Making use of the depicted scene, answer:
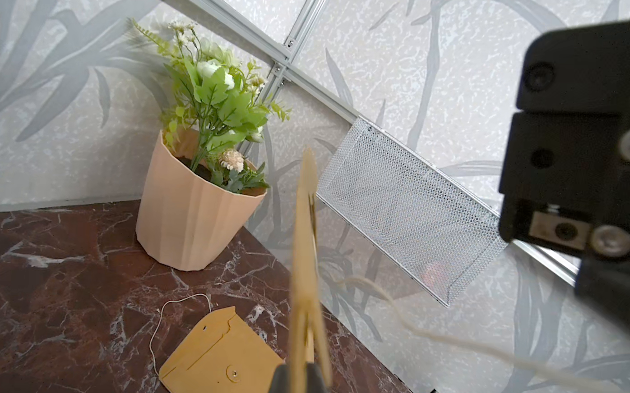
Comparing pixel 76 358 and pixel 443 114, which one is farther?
pixel 443 114

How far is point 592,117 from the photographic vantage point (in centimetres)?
8.7

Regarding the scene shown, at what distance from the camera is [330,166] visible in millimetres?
690

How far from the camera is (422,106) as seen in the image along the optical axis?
68.6 cm

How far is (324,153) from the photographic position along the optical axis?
0.773 m

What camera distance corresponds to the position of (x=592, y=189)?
0.292 feet

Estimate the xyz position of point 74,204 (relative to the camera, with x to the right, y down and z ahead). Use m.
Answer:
(-0.422, 0.013, 0.506)

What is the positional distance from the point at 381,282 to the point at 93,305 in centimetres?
57.7

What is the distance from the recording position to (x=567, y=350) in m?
0.605

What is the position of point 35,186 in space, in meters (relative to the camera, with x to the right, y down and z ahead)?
(-0.456, -0.015, 0.469)

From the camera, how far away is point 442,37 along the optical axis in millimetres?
664

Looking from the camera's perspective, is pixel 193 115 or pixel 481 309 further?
pixel 481 309

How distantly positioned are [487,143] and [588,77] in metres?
0.629

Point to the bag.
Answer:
(303, 243)

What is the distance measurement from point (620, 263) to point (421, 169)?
580 mm

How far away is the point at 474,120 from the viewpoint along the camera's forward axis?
0.651 meters

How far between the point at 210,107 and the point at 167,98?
158mm

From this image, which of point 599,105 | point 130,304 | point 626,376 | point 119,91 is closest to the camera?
point 599,105
